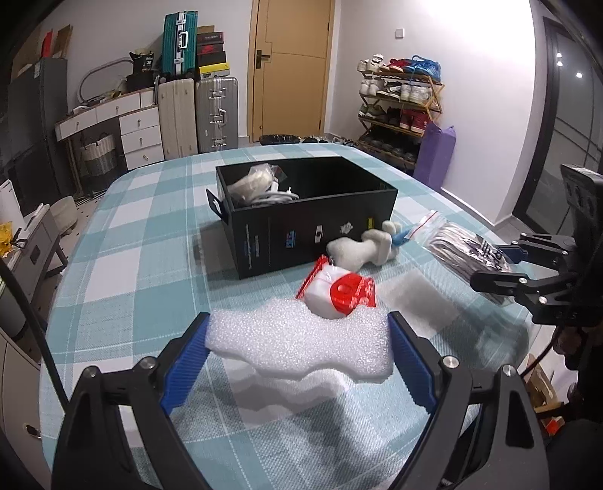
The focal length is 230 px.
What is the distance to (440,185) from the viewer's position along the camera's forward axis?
1413mm

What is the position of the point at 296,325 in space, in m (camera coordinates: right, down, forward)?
(-0.002, 0.035, 0.105)

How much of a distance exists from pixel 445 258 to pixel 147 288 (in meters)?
0.275

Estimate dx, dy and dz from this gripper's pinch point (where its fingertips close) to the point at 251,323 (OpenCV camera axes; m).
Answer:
(-0.023, 0.000, -0.026)

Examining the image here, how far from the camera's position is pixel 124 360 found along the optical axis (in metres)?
0.130

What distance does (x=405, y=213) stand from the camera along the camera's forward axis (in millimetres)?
349

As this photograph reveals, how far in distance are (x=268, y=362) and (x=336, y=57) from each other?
9.713ft

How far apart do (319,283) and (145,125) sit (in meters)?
1.955

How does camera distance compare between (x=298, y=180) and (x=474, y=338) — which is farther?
(x=298, y=180)

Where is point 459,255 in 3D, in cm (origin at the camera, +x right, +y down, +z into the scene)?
(13.1, 0.4, 15.9)

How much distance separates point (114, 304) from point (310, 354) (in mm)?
202

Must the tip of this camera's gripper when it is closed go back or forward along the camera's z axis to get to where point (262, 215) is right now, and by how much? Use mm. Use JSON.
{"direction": "forward", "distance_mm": 51}

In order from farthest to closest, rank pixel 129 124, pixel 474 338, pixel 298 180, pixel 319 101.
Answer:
pixel 319 101
pixel 129 124
pixel 298 180
pixel 474 338

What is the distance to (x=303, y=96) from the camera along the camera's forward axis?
2.189m

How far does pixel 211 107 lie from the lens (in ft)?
4.855

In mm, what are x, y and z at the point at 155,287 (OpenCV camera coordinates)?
(-144, 37, 194)

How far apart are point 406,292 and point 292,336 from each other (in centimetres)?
16.0

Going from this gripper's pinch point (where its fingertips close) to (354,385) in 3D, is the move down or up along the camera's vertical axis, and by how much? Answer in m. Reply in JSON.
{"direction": "down", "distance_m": 0.061}

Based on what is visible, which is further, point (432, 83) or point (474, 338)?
point (432, 83)

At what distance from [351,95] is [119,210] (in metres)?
2.476

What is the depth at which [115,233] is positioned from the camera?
25.6cm

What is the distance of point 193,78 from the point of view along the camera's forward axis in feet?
4.330

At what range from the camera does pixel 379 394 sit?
0.445ft

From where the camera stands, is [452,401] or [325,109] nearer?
[452,401]

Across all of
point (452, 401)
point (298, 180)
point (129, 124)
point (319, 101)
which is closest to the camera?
point (452, 401)

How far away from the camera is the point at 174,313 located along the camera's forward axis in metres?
0.176

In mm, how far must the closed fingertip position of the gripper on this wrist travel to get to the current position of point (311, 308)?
53
